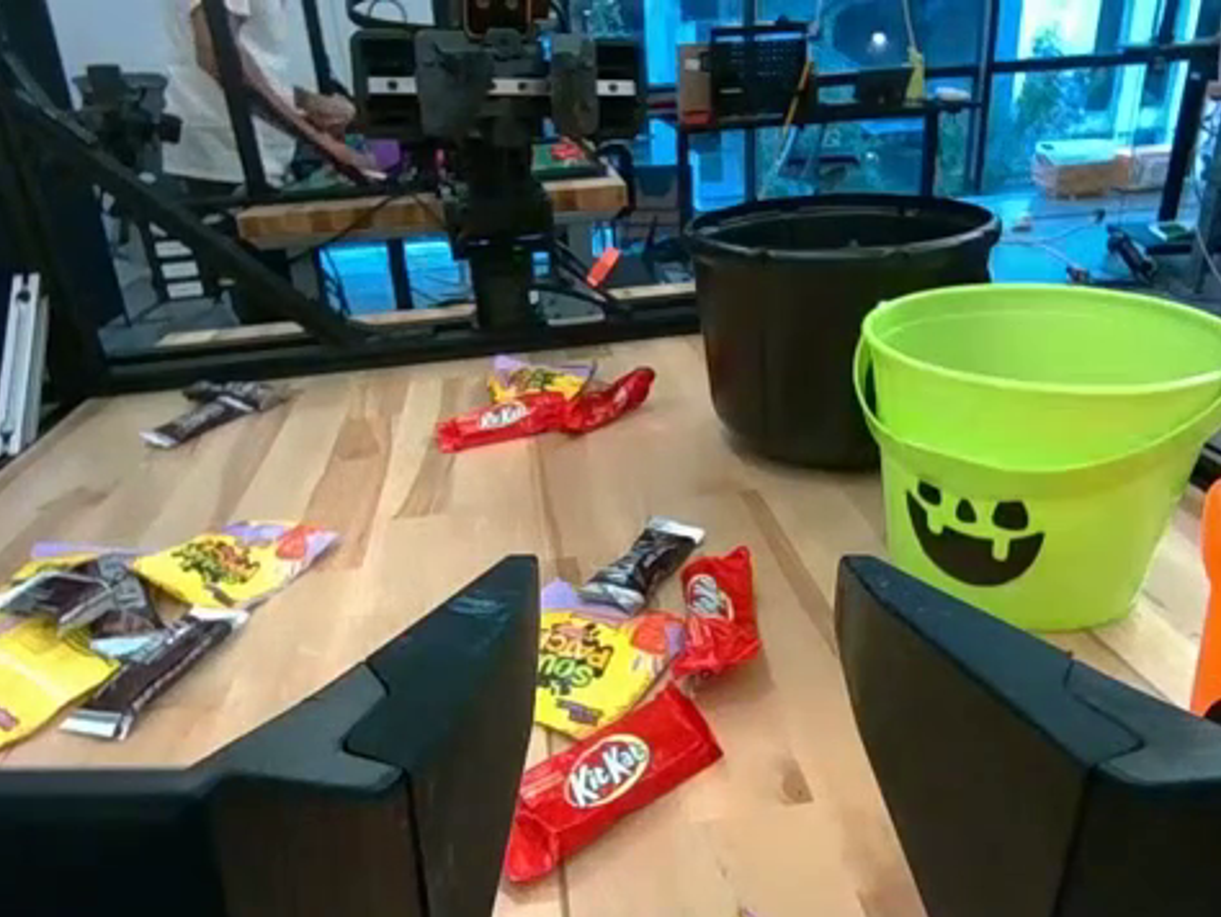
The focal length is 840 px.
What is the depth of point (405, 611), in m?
0.396
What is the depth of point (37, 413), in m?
0.635
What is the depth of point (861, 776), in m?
0.290
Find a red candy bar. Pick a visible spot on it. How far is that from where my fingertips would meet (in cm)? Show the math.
Where the fingertips would meet: at (712, 603), depth ≈ 10.9 cm
Red candy bar: at (642, 756), depth ≈ 29.0 cm
Forward = object depth - fingertip depth = 29.0 - 10.9 = 18.1 cm
Right of the fingertips ≈ -0.6 cm
Down from the fingertips ≈ 8.4 cm
Distance = √(forward² + right² + down²) = √(18.1² + (-0.6)² + 8.4²) = 20.0 cm
